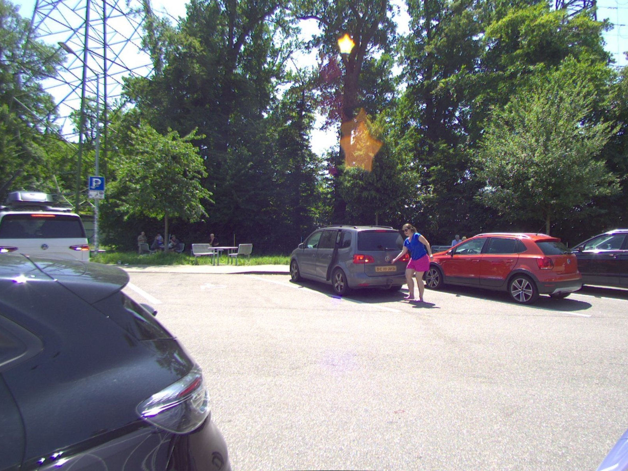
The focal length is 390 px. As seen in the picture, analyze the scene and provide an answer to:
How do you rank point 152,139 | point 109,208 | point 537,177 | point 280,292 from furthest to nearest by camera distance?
point 109,208 → point 152,139 → point 537,177 → point 280,292

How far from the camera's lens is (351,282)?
8801mm

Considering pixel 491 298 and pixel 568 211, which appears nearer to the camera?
pixel 491 298

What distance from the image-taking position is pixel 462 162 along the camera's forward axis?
29394mm

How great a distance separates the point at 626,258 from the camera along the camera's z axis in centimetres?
880

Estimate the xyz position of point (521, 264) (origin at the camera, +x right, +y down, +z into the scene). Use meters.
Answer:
(4.46, 0.61, 8.18)

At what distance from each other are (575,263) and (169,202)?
1598cm

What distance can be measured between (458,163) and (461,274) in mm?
19094

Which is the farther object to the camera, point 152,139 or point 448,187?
point 448,187

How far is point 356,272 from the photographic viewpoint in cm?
867

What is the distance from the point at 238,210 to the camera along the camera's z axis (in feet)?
89.2

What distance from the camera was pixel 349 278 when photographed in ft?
29.0

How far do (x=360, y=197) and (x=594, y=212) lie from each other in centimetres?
1054

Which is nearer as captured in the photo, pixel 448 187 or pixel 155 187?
pixel 155 187

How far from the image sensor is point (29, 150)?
4144 cm

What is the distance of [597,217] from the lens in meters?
19.2

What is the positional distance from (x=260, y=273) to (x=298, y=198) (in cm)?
1681

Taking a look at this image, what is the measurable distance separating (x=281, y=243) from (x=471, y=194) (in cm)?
1365

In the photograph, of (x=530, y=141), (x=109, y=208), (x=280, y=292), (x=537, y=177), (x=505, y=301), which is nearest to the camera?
(x=505, y=301)

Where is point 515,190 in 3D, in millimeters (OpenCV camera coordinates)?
(9949, -2148, 18732)

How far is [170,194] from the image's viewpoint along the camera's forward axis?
17862mm

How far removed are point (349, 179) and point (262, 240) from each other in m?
11.2

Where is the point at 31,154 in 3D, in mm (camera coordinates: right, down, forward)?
(-32935, -9180, 46999)
